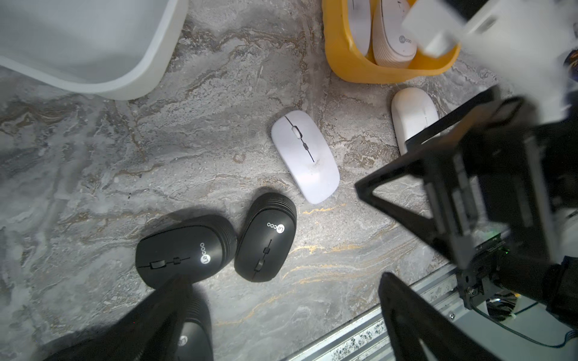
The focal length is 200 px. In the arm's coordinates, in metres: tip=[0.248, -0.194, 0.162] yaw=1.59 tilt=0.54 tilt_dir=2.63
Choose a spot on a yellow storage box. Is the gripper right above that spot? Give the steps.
Yellow storage box: pixel (360, 65)
Where the gripper would land: (251, 222)
Offset right in the image: about 0.113 m
Offset up in the image: about 0.158 m
Image right, in the arm's axes = (cos(yaw), sin(yaw)) = (cos(1.59), sin(1.59)) = (-0.019, 1.000)
Image up, in the arm's axes = (-sin(yaw), cos(yaw)) = (-1.000, -0.019)
Move = offset right * image right + offset up * image up = 0.113 * (-0.019, 1.000) + 0.158 * (-1.000, -0.019) = (-0.160, 0.110) m
New position = tip + move = (0.248, -0.194) + (-0.160, 0.110) = (0.088, -0.084) m
Length of the move = sqrt((-0.160)^2 + 0.110^2) = 0.194 m
Lined up (within 0.02 m)? 0.194 >= 0.02, so no
